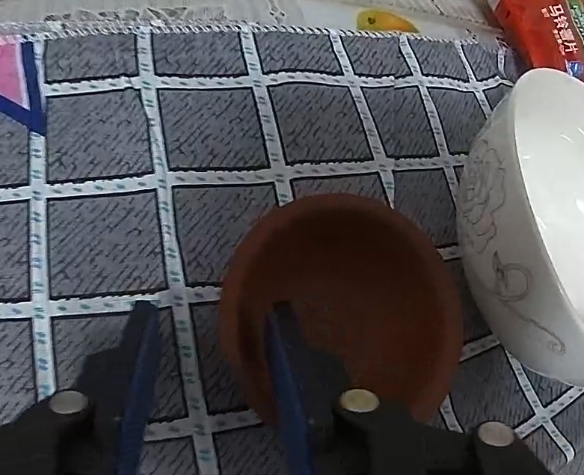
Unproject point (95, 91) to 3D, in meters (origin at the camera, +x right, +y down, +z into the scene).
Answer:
(-0.068, -0.051, 0.145)

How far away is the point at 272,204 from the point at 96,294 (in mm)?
65

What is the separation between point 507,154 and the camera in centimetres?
12.4

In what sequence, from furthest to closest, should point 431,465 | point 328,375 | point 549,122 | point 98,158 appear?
point 549,122 > point 98,158 > point 328,375 > point 431,465

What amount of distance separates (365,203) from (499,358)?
8.9 cm

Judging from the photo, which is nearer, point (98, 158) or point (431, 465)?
point (431, 465)

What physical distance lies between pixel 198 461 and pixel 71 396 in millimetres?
55

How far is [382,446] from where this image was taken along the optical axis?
71 millimetres

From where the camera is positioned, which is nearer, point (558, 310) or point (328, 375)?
point (328, 375)

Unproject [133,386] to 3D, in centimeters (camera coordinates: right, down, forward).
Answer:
(-2.9, 2.9, 8.2)

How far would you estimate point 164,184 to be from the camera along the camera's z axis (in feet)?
0.471

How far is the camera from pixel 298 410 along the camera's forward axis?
3.16 inches

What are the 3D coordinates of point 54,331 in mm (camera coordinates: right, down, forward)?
(-67, 28, 117)

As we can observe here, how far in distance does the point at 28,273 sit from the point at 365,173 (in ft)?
0.401

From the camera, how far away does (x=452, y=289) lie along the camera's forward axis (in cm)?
13.3

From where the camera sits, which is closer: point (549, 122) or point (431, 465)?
point (431, 465)

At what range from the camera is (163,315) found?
130mm

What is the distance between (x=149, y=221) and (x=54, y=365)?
2.10 inches

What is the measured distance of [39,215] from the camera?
0.416 ft

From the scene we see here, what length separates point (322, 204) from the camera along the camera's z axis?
12.8 centimetres

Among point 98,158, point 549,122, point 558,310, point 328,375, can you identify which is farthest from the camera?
point 549,122

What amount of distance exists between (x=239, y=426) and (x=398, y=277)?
6.3 cm

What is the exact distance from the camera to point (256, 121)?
163 millimetres
